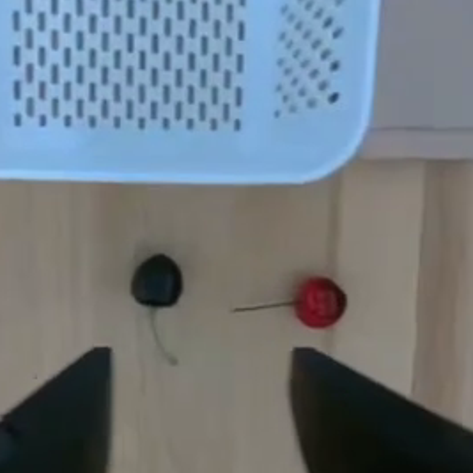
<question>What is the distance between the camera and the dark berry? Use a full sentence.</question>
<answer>The camera depth at the dark berry is 25.5 cm.</answer>
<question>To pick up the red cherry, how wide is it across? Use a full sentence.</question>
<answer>Measured across, the red cherry comes to 2.4 cm.</answer>
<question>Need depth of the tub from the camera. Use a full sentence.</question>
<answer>From the viewpoint of this photo, the tub is 24.6 cm away.</answer>
